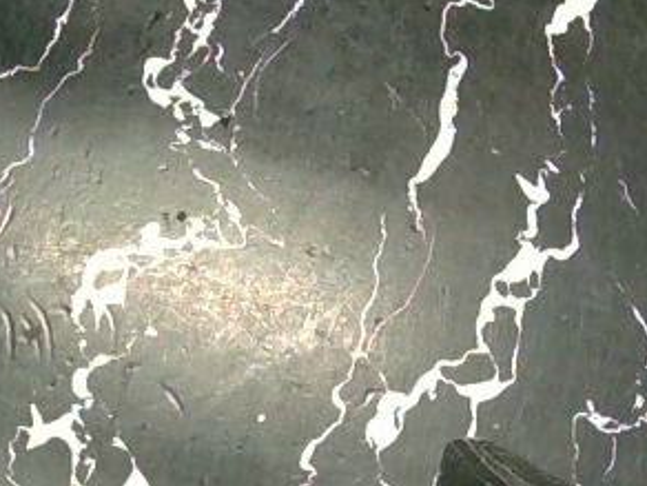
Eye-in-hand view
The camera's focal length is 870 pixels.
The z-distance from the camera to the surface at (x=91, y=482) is 28 centimeters.
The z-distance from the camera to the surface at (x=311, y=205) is 30 centimeters.
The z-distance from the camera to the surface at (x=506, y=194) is 32 centimeters.
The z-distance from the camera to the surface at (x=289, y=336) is 29 centimeters.
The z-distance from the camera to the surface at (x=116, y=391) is 28 centimeters.
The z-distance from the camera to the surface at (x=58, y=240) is 29 centimeters.
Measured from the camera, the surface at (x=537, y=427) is 30 centimeters away.
